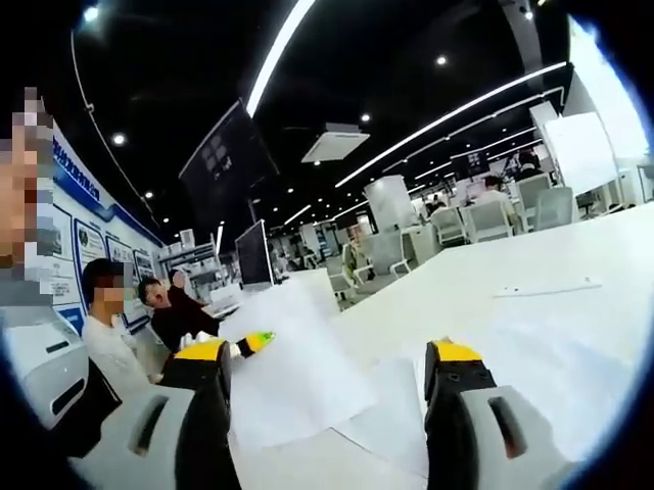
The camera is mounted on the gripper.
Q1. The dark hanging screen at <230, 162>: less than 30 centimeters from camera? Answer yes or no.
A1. no

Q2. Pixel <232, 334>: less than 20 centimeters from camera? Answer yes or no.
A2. no

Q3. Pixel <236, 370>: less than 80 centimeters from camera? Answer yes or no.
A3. yes

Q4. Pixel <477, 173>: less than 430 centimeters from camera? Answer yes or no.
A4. yes

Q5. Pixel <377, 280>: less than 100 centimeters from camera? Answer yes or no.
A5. no

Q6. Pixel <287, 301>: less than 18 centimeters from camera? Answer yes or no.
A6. no

